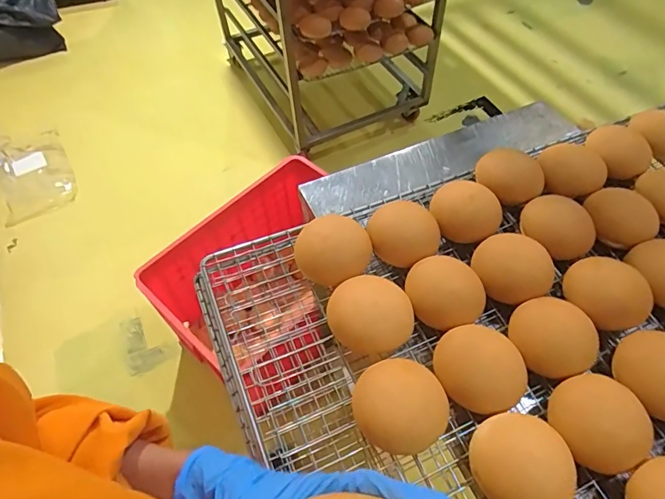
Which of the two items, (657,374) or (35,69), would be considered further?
(35,69)

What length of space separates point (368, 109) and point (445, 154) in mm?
1320

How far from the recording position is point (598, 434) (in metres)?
0.454

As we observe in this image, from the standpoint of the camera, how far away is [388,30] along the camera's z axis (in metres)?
1.607

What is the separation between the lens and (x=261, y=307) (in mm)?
582

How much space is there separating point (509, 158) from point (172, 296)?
1.014 metres

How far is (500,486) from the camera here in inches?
17.44

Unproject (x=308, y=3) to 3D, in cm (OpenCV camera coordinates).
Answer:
(-8.0, -82.3, 151.8)

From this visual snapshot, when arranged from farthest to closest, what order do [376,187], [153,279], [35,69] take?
[35,69]
[153,279]
[376,187]

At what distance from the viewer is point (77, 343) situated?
5.029ft

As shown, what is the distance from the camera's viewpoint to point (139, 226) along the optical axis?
72.92 inches

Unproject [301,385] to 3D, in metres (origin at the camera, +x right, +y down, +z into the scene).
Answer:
(-0.037, 0.159, 0.531)

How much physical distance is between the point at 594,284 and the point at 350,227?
0.310 meters

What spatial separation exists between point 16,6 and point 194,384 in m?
2.055

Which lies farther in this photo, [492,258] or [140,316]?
[140,316]

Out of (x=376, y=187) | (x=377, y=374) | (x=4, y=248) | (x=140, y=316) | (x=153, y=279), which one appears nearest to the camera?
(x=377, y=374)

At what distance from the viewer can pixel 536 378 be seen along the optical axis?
524mm

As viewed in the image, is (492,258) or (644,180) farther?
(644,180)

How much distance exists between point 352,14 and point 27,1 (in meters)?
1.759

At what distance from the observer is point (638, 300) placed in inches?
21.02

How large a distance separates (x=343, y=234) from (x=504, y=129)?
1.437ft

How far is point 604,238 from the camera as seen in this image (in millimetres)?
637

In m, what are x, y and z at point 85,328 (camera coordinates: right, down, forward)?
(-0.847, 0.270, 1.554)
